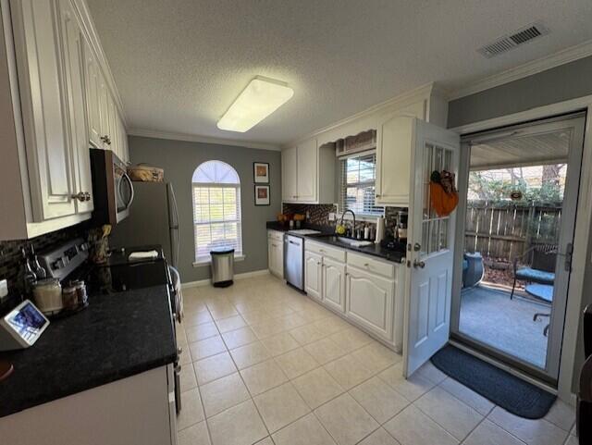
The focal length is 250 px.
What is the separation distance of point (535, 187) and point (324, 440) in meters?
2.42

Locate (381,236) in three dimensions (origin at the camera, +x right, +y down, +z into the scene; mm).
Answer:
(1009, 164, 2914)

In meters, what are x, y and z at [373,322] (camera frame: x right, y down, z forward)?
(0.78, 1.00, 2.48)

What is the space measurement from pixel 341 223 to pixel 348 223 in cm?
9

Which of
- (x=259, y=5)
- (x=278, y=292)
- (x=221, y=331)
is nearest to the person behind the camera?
(x=259, y=5)

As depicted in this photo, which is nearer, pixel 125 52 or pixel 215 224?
pixel 125 52

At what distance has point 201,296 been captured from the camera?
362 cm

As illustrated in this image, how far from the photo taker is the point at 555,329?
1.83 m

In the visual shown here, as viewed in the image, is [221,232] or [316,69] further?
[221,232]

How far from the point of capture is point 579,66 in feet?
5.16

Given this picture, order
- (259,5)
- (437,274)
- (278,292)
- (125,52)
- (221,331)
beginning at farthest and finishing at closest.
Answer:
(278,292) > (221,331) > (437,274) > (125,52) > (259,5)

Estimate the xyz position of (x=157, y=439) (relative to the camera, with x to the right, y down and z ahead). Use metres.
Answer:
(-0.50, 0.79, 0.89)

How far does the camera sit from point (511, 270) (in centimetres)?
229

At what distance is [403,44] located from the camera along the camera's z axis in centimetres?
154

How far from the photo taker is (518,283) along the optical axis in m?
2.33

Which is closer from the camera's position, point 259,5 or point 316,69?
point 259,5

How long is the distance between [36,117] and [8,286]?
90 centimetres

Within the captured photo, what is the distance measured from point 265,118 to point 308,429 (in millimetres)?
2948

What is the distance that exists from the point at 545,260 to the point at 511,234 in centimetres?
30

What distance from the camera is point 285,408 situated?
1.70m

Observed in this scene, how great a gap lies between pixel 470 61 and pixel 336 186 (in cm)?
223

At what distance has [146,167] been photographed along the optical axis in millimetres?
2746

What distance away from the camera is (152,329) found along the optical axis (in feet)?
3.49
